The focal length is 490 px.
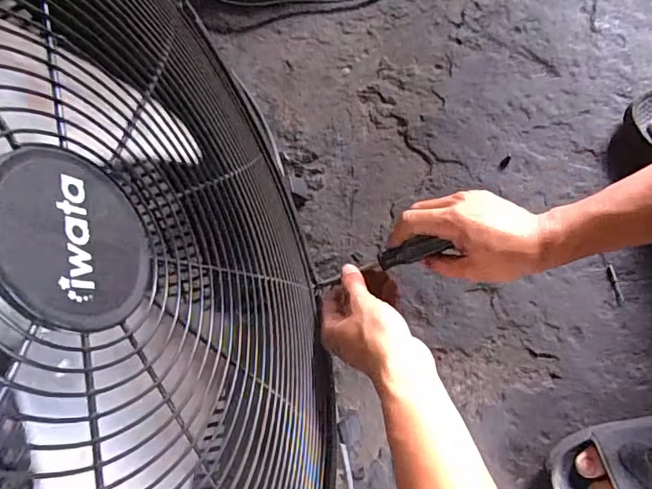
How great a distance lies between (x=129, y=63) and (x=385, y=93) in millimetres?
339

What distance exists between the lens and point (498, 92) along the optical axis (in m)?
0.622

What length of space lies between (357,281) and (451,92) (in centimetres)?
33.7

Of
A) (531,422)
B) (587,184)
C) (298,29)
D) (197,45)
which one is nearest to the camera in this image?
(197,45)

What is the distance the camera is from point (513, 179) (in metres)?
0.590

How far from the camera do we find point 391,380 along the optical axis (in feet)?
1.144

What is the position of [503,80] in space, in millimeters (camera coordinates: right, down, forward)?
(237, -217, 626)

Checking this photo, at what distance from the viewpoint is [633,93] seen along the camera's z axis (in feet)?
1.934

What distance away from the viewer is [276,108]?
66.1 centimetres

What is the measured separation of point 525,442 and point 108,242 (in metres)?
0.485

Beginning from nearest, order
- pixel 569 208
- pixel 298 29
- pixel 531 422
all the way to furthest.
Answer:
pixel 569 208 → pixel 531 422 → pixel 298 29

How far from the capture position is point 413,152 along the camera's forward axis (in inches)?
24.50

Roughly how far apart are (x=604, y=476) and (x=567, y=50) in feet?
1.731

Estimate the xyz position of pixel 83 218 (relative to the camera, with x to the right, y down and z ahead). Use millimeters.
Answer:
(-107, -12, 236)

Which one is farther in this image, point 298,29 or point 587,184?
point 298,29

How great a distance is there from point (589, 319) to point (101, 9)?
1.848ft

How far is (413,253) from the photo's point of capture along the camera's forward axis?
17.06 inches

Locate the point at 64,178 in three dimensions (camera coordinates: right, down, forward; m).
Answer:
(-0.114, -0.029, 0.234)

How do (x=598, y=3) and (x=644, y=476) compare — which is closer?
(x=644, y=476)

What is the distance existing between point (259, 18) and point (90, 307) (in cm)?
57.5

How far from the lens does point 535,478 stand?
0.511 m

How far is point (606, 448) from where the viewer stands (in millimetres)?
462

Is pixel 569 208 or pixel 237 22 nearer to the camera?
pixel 569 208
